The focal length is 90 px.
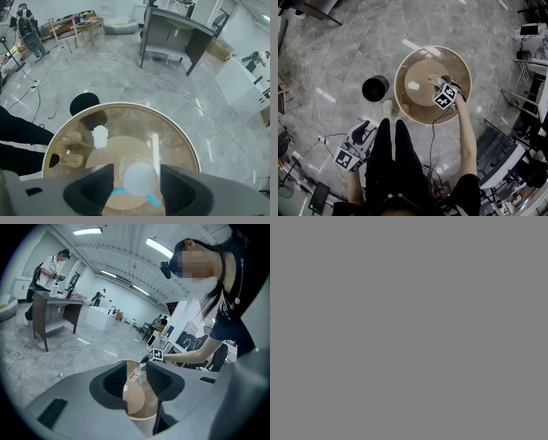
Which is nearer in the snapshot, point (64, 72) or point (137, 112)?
point (137, 112)

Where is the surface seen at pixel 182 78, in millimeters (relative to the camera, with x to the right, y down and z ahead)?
(695, -448, 1199)

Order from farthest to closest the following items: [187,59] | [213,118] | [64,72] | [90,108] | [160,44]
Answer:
1. [187,59]
2. [160,44]
3. [64,72]
4. [213,118]
5. [90,108]

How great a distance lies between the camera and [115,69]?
1.161 m

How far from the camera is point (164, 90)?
102.6cm

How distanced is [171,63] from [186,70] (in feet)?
0.895

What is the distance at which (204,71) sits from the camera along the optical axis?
4.762 feet

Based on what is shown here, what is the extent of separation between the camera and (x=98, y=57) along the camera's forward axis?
1.315 m

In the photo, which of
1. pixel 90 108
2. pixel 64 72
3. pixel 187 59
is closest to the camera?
pixel 90 108

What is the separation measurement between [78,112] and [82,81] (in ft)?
1.791

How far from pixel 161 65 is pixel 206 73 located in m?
0.988

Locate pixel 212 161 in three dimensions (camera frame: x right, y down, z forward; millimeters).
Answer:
(787, 514, 619)

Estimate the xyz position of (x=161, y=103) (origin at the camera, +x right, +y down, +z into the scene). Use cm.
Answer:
(27.5, -4.7, 91.5)

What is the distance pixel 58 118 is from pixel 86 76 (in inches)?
24.10

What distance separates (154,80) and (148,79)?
0.082 meters

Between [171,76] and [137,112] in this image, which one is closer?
[137,112]

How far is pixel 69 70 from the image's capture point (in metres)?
1.133

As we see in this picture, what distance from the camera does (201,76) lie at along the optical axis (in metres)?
1.326

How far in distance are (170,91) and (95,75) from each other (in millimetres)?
945

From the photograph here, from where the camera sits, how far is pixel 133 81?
1.055 m

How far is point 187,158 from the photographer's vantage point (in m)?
0.274

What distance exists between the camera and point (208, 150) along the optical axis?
2.234ft

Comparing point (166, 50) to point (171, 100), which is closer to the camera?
point (171, 100)
